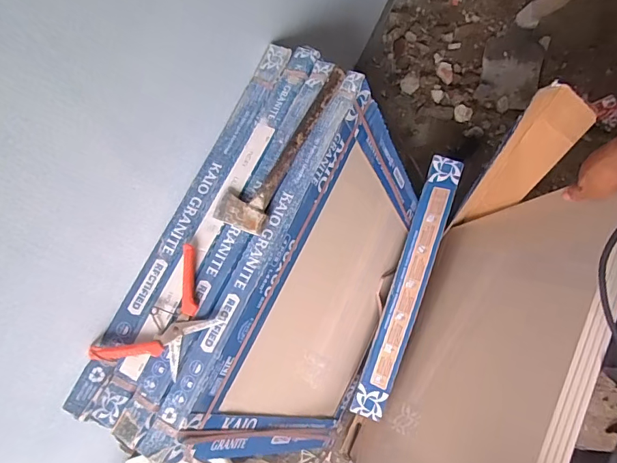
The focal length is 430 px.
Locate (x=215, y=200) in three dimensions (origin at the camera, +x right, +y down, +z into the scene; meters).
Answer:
(-0.133, -0.044, 0.614)

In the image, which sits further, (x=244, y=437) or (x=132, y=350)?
(x=244, y=437)

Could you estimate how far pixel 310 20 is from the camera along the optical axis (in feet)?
5.18

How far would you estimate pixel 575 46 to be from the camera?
1.28 meters

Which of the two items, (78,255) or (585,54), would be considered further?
(585,54)

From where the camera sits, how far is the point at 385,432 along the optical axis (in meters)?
0.97

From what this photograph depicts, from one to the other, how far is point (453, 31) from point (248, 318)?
1.14m

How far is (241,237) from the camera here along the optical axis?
605 mm

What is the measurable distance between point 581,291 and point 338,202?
53.2 cm

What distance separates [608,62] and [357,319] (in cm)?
107.0

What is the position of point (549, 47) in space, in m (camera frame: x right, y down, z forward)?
(0.712, -0.543, 1.270)

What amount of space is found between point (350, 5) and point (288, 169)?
3.994 feet

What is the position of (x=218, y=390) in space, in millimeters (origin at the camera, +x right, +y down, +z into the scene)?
(-124, 221, 596)

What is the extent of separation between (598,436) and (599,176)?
769 millimetres

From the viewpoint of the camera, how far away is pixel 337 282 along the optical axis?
3.424 feet

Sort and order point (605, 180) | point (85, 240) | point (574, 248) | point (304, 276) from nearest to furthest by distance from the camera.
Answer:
1. point (85, 240)
2. point (605, 180)
3. point (574, 248)
4. point (304, 276)

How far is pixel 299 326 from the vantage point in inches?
39.89

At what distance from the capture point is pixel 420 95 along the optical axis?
48.12 inches

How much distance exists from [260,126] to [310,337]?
0.55 meters

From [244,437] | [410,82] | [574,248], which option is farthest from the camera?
[410,82]

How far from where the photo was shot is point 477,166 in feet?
3.92

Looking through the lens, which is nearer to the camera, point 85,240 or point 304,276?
point 85,240

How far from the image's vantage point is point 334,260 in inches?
41.15
